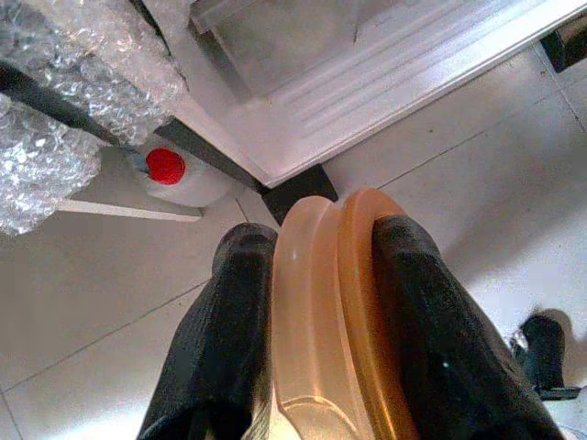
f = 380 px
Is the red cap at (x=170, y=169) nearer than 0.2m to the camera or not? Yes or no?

No

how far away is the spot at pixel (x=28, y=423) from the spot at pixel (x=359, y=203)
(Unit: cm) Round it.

Looks like 90cm.

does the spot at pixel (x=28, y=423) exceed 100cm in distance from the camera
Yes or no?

No

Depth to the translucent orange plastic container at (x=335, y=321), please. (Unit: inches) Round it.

Around 3in.

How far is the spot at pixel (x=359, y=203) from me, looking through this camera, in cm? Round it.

Approximately 9cm.

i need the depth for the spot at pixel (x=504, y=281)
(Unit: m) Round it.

0.61m, roughly.

